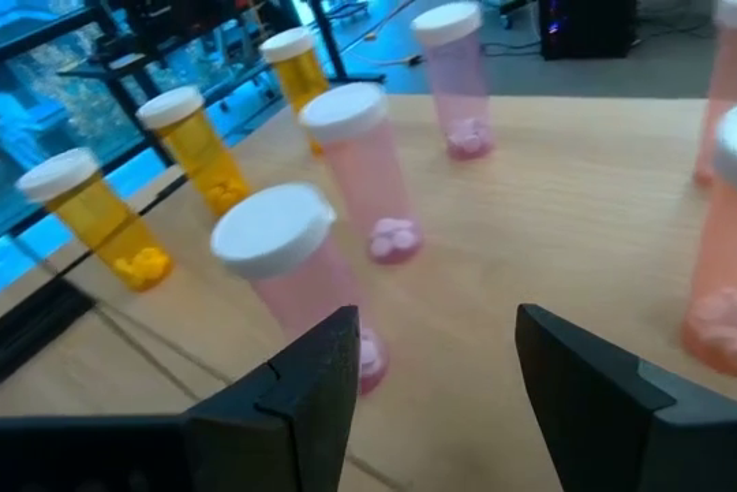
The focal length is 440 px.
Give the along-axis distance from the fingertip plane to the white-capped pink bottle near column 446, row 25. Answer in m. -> 0.090
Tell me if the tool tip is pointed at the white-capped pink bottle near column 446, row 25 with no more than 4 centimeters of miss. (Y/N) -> N
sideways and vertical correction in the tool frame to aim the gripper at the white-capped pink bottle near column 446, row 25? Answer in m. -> right: 0.006; up: 0.076
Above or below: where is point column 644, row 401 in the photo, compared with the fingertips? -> below
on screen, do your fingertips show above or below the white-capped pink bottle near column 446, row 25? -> below
